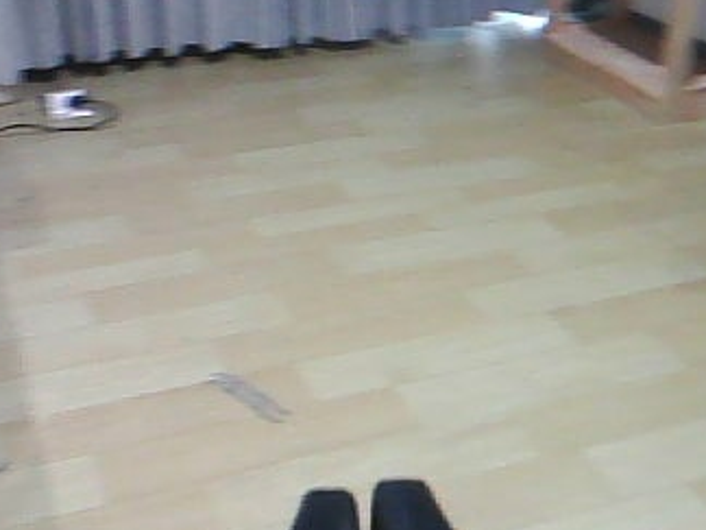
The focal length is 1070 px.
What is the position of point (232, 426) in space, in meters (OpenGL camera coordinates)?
(-0.186, -0.250, -1.665)

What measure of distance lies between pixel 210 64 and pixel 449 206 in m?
1.364

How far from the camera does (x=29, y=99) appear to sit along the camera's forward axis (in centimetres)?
298.6

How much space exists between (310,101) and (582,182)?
99.0cm

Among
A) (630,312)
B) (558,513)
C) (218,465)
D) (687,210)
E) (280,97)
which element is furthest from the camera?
(280,97)

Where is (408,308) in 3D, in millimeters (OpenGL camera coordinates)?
(93, -73, -1790)

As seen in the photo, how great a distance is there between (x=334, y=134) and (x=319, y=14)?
72.8 centimetres

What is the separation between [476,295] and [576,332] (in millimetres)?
192

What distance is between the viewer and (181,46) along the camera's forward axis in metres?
3.253

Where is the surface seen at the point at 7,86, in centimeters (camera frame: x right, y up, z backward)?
(-92.6, 47.9, -293.3)

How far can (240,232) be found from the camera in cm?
226.4

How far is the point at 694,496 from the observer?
4.456ft

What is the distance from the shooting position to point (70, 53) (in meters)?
3.146

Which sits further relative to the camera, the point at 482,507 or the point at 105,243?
the point at 105,243

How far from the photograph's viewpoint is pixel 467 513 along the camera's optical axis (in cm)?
133.4

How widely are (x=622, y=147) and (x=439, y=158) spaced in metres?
0.408

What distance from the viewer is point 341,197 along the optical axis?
2.175m

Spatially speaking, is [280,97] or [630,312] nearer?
[630,312]

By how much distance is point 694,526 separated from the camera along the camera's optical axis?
131.5cm

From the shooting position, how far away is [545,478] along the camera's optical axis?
1392mm

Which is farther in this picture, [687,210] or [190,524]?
[687,210]

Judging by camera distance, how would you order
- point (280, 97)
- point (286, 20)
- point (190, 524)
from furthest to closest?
point (286, 20) → point (280, 97) → point (190, 524)

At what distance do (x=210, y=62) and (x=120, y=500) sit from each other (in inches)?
79.15
